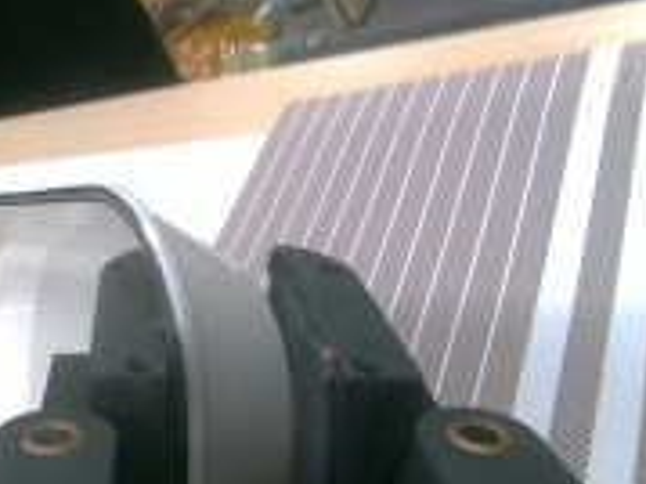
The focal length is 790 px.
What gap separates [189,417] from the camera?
0.264 feet

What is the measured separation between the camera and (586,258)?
28.7cm

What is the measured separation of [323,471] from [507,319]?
0.21 metres

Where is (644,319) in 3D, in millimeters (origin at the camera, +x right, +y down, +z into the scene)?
(94, 24, 263)

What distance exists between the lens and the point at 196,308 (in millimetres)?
88

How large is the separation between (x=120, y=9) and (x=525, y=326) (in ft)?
4.48

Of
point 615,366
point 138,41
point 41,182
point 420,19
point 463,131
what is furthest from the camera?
point 420,19

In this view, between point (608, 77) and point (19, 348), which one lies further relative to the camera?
point (608, 77)

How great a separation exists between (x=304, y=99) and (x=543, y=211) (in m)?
0.17

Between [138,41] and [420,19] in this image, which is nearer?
[138,41]

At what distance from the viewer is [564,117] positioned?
0.34 m

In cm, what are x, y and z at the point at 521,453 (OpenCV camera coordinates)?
(1.7, 1.9, 7.6)

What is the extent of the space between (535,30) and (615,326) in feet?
0.68

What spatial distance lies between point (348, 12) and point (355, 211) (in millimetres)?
1589

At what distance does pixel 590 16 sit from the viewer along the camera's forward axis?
417 mm

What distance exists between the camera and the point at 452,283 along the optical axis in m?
0.30

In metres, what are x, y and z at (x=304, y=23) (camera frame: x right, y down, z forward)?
(-0.051, -0.520, 1.916)

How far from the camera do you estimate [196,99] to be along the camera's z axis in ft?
1.74

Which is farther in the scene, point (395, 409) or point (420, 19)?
point (420, 19)

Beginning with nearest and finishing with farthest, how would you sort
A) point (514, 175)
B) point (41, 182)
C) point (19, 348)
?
1. point (19, 348)
2. point (514, 175)
3. point (41, 182)

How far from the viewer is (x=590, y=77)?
35.3 cm

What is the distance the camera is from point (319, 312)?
0.09 m

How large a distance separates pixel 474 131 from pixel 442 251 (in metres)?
0.07
